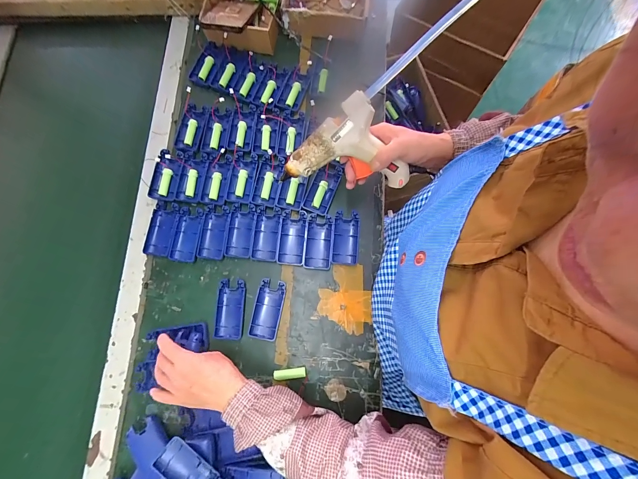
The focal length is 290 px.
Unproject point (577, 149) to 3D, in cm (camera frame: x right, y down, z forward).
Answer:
(16.6, -5.8, 18.4)

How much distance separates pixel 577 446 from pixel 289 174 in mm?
395

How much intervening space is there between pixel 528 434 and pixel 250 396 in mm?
298

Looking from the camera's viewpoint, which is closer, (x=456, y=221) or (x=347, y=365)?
(x=456, y=221)

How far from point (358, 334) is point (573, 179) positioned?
1.151 feet

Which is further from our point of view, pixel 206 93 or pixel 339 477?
pixel 206 93

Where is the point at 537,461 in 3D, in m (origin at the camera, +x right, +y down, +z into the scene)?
(0.134, 0.137, 0.176)

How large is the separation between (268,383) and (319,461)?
15.2 centimetres

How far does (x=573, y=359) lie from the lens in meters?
0.157

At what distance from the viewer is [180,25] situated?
0.579 m

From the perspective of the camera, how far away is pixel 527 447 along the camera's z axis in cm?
18.3

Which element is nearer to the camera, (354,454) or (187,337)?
(354,454)

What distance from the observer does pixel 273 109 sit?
534mm

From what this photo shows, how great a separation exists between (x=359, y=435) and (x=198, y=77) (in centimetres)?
65.3

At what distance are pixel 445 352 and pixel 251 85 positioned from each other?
0.551 meters

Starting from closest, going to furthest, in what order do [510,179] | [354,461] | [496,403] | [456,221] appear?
[496,403] → [510,179] → [456,221] → [354,461]

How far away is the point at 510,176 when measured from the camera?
25.6cm

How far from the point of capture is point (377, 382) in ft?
1.476

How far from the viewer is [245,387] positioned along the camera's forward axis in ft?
1.237

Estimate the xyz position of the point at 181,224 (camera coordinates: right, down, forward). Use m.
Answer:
(-0.241, -0.026, 0.501)

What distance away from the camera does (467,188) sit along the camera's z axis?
11.36 inches

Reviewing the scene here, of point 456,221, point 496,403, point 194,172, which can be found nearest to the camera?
point 496,403

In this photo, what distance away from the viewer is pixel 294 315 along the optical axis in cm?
47.1
